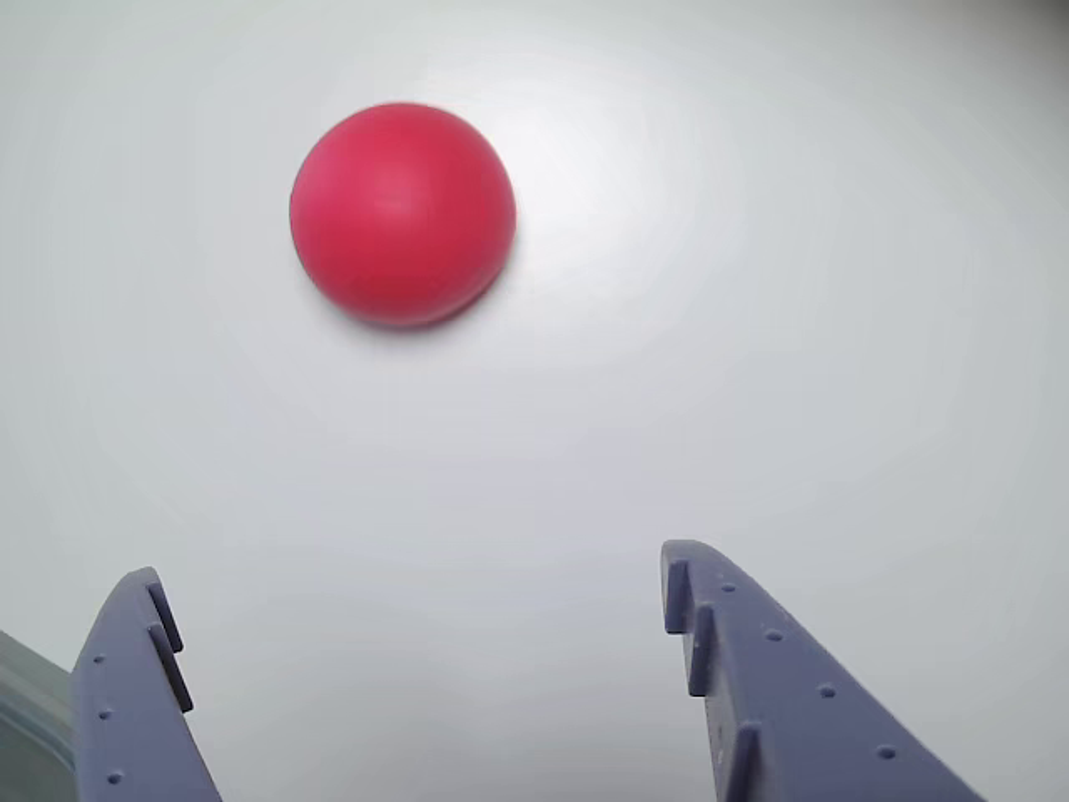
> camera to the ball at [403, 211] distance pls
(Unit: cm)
21.0
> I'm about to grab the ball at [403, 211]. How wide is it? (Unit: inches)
2.2
